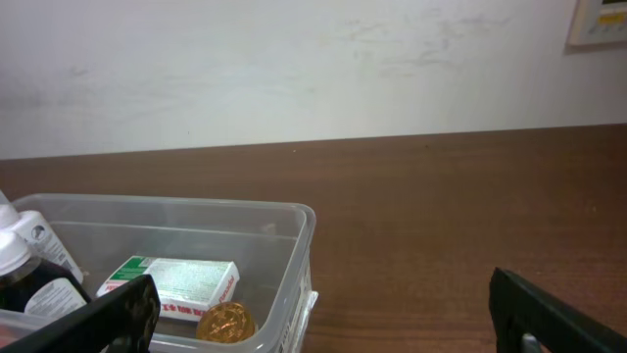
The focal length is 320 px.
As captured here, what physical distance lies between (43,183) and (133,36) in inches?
12.93

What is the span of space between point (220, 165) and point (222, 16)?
25.8 cm

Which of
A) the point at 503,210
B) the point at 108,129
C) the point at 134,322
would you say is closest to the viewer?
the point at 134,322

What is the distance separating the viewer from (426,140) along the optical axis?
579 mm

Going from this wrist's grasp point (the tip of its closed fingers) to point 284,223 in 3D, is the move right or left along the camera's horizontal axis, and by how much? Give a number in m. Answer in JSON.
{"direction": "left", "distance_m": 0.022}

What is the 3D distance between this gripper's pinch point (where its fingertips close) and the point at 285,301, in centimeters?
10.8

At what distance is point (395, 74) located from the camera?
1.828 ft

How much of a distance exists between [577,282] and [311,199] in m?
0.30

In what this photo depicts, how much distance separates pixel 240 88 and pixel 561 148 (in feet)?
1.82

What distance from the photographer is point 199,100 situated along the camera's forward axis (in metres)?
0.62

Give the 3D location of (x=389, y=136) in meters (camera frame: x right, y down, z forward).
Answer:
(0.151, -0.074, 0.610)

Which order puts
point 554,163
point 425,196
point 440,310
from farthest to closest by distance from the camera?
1. point 554,163
2. point 425,196
3. point 440,310

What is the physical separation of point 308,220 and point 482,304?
171 millimetres

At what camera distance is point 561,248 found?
32.5 cm

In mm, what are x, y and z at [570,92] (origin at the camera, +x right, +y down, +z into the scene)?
(441, -140, 534)

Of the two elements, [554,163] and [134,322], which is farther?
[554,163]

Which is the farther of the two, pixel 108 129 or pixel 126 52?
pixel 108 129

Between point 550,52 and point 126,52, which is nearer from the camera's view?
point 550,52

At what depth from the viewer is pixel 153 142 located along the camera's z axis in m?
0.68

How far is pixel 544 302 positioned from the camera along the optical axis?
0.07 meters

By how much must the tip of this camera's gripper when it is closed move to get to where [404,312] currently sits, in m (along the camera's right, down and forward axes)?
(0.083, 0.087, 0.186)

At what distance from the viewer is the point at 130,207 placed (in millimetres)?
312

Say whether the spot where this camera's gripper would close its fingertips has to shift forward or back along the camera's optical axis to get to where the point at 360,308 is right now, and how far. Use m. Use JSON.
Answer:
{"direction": "forward", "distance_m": 0.194}

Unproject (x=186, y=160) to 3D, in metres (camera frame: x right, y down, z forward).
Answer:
(-0.243, -0.029, 0.623)

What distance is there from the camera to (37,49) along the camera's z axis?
23.82 inches

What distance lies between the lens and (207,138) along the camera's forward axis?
65.8 centimetres

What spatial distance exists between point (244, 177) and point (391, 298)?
0.32 metres
